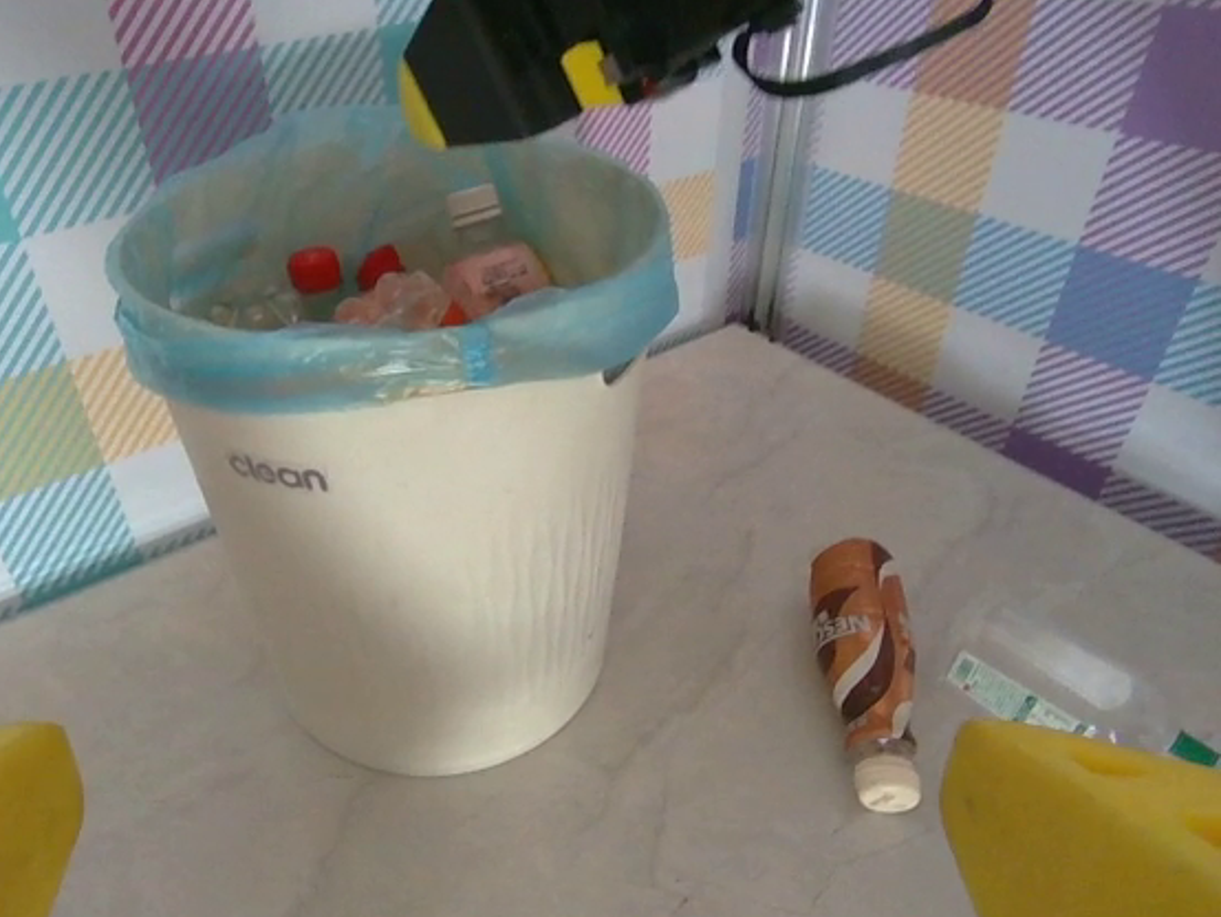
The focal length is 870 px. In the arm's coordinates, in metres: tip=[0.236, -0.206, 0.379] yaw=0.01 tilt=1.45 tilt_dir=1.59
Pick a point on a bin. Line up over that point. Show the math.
Bin: pixel (426, 549)
Going straight down, the gripper lands: below the picture
Gap right in the picture: about -0.041 m
Gap up in the picture: about 0.246 m
Picture right, in the arm's axes = (cos(yaw), sin(yaw)) = (cos(0.01), sin(0.01)) = (1.000, 0.010)
Picture up, in the arm's axes = (-sin(yaw), cos(yaw)) = (-0.010, 1.000)
Move = gap right * picture right + gap up * picture up = -0.041 * (1.000, 0.010) + 0.246 * (-0.010, 1.000) = (-0.043, 0.246) m
New position = tip + move = (0.236, -0.206) + (-0.043, 0.246) = (0.193, 0.040) m
Distance to move = sqrt((-0.043)^2 + 0.246^2) = 0.250 m
Already lined up (within 0.02 m)? 0.250 >= 0.02, so no
